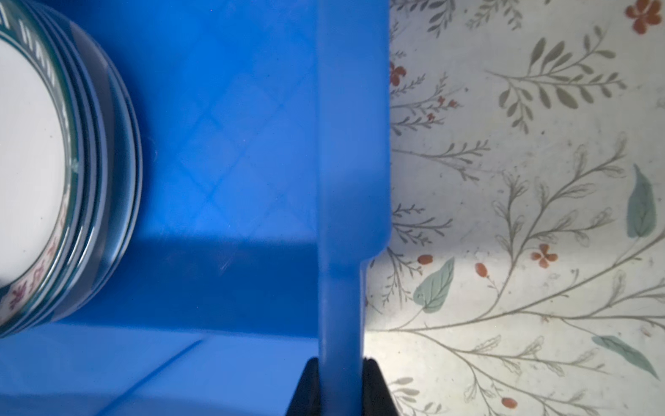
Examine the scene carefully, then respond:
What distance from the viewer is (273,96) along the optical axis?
0.17 meters

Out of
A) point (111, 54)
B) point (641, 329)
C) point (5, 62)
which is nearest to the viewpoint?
point (641, 329)

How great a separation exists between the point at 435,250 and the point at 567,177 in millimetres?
78

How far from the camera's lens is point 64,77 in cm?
15.6

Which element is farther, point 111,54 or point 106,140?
point 111,54

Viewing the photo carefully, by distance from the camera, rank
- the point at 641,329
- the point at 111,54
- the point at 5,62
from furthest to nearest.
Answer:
the point at 111,54 → the point at 5,62 → the point at 641,329

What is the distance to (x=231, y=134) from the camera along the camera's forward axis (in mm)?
181

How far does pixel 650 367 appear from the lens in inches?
5.52

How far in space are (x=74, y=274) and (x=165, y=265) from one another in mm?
45

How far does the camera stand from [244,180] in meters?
0.18

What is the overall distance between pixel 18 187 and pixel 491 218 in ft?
0.89

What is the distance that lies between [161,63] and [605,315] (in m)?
0.29

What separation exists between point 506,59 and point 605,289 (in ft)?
0.42

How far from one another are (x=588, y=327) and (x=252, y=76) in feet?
0.76

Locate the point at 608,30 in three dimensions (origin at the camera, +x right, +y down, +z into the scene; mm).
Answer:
(143, -86, 143)

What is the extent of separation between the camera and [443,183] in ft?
0.53

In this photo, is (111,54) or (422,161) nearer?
(422,161)

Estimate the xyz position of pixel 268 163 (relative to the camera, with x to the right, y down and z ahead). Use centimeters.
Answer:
(-3.9, -2.5, 17.6)

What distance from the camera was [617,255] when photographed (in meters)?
0.14

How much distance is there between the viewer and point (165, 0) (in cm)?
18.8

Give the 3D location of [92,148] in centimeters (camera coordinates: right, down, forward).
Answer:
(-13.3, -3.1, 16.4)

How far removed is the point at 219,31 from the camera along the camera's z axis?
0.18m

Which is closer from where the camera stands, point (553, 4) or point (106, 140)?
point (553, 4)
